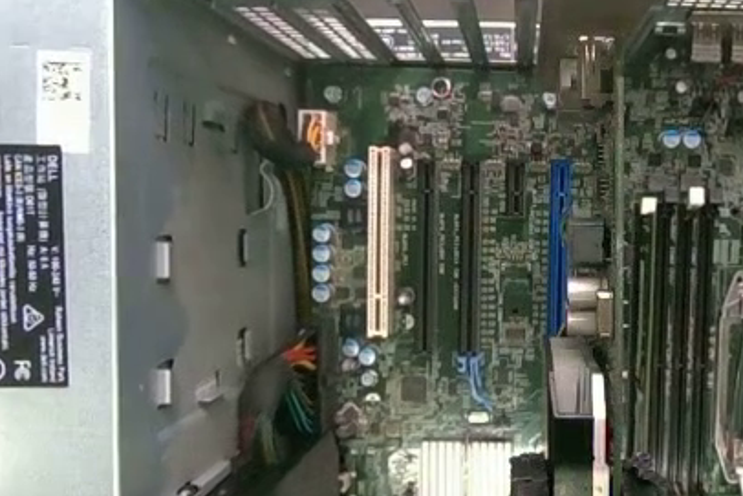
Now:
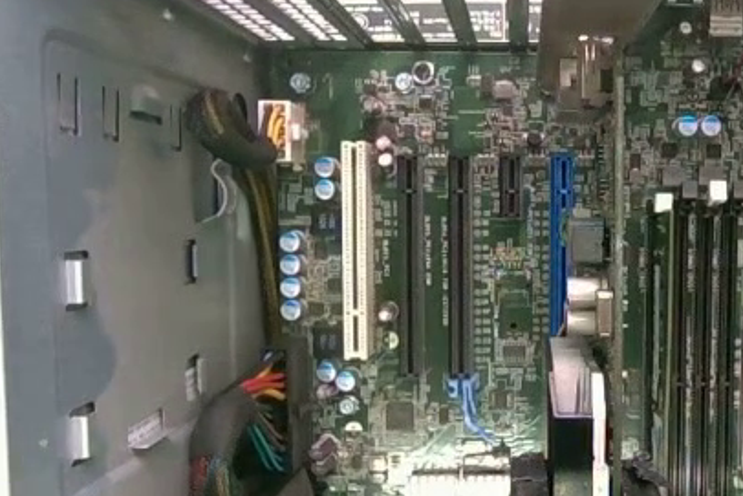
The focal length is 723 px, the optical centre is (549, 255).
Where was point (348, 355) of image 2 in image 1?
[371, 334]
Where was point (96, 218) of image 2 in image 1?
[176, 209]
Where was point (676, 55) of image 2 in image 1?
[662, 77]
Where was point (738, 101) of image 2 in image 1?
[716, 118]
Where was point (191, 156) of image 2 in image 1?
[244, 158]
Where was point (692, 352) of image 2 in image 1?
[672, 337]
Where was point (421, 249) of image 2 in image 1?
[436, 242]
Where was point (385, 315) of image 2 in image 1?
[403, 299]
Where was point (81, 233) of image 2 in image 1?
[166, 221]
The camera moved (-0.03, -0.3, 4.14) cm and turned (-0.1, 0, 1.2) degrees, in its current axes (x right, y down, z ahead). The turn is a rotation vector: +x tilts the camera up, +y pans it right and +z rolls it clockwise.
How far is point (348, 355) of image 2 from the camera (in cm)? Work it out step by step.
In image 1: (371, 334)
Lens distortion: small
Without the rotation = (371, 334) rotated by (0.1, 0, -1.2) degrees = (373, 336)
Parallax in x = 373 - 348 = 25 px
Pixels from centre = 373 - 549 = -176 px
Depth = (focal length * move right - pixels from centre * move ahead) / parallax = (723 * (-0.03) - (-176) * 4.14) / 25 = (-21.69 - (-728.64)) / 25 = 706.95 / 25 = 28.3 cm
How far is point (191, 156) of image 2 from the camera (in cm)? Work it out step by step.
In image 1: (244, 158)
Lens distortion: small
Without the rotation = (244, 158) rotated by (0.1, 0, -1.2) degrees = (242, 163)
Parallax in x = 242 - 191 = 51 px
Pixels from centre = 242 - 549 = -307 px
Depth = (focal length * move right - pixels from centre * move ahead) / parallax = (723 * (-0.03) - (-307) * 4.14) / 51 = (-21.69 - (-1270.98)) / 51 = 1249.29 / 51 = 24.5 cm
